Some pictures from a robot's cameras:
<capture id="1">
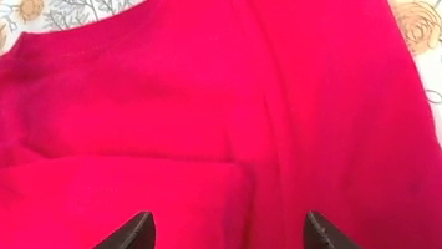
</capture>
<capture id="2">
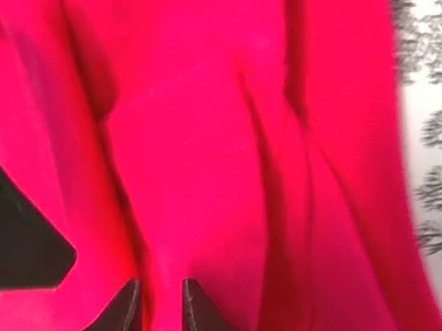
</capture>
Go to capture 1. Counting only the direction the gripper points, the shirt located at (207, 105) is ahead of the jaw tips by nine centimetres.
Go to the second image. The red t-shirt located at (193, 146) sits four centimetres from the gripper's fingertips.
